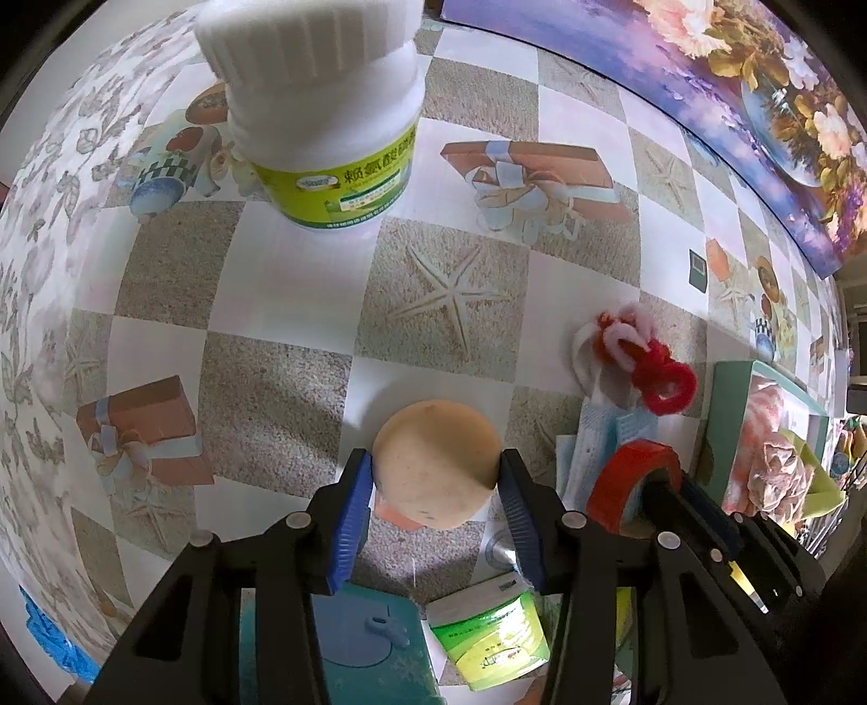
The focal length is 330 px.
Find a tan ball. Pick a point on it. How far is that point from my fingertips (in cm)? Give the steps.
Where the fingertips would meet: at (431, 459), depth ≈ 13.1 cm
Tan ball: at (438, 449), depth ≈ 11.3 cm
Ahead = object depth - fingertip depth = 11.3 - 13.1 = -1.8 cm
Right of the fingertips ≈ 0.2 cm
Down from the fingertips ≈ -0.8 cm
Total distance = √(ahead² + right² + down²) = √((-1.8)² + 0.2² + (-0.8)²) = 2.0 cm
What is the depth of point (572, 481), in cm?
12.3
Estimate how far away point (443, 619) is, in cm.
11.6
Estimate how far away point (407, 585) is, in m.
0.130
